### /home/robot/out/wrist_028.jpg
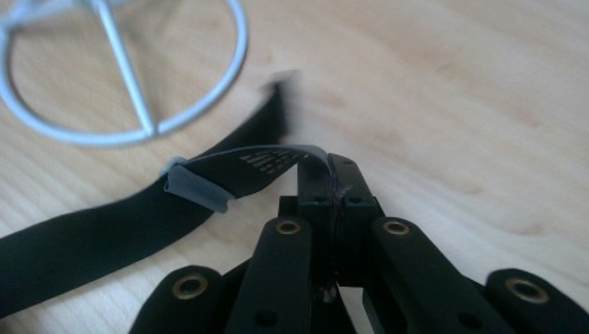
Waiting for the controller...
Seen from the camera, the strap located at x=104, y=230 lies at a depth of 12.9 cm.
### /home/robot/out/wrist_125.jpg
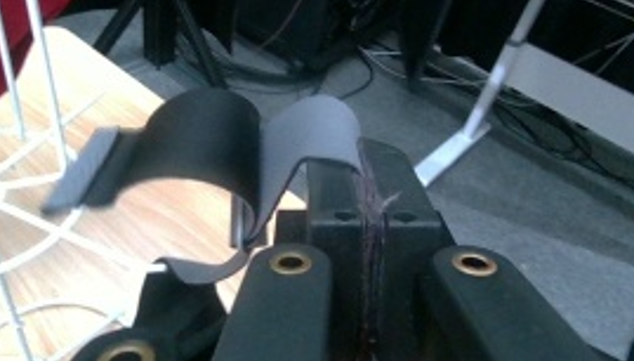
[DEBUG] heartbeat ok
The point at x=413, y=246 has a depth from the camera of 8.2 cm.
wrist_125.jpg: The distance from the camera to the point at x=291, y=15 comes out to 165.1 cm.
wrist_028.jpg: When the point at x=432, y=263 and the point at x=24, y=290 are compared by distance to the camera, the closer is the point at x=432, y=263.
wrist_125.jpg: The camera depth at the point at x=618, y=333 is 131.8 cm.
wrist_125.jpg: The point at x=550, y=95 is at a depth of 156.0 cm.
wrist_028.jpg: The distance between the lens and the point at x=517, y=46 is 19.5 cm.
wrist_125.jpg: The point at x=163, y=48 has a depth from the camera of 167.2 cm.
